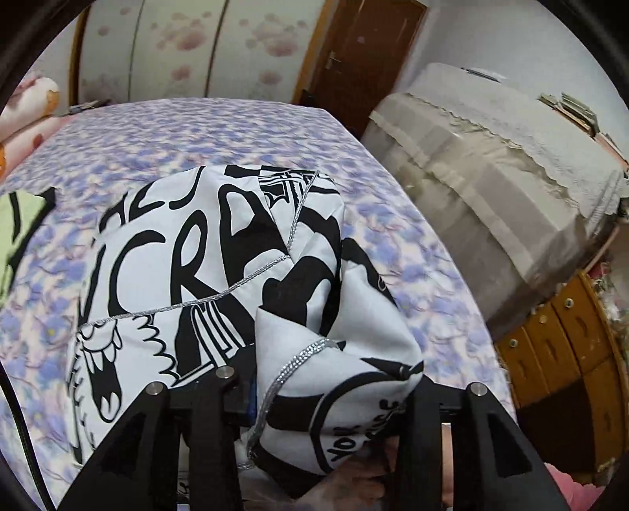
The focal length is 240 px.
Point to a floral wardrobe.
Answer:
(189, 43)

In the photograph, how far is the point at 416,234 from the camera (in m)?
0.469

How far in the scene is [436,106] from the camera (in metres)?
1.018

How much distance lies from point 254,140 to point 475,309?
28.02 inches

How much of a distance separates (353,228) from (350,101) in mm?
2341

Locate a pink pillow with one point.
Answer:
(28,110)

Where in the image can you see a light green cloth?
[20,220]

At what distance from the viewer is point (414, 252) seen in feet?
1.399

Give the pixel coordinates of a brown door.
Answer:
(366, 51)

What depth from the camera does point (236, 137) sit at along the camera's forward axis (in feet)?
2.063

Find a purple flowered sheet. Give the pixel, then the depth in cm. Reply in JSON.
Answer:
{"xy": [197, 130], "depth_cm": 62.6}

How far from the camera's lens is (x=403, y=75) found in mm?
1820

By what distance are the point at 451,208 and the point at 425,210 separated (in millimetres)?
146

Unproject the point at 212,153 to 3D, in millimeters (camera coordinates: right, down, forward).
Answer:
(-253, -286, 528)

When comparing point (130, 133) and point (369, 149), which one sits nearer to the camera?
point (130, 133)

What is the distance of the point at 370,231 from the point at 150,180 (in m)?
0.462

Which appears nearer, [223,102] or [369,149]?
[223,102]

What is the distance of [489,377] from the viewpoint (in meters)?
0.289

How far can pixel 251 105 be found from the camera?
3.104ft

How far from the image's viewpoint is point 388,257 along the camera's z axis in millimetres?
403

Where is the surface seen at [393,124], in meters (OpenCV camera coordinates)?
(0.508, -0.895, 1.278)

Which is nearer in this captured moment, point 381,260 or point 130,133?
point 381,260
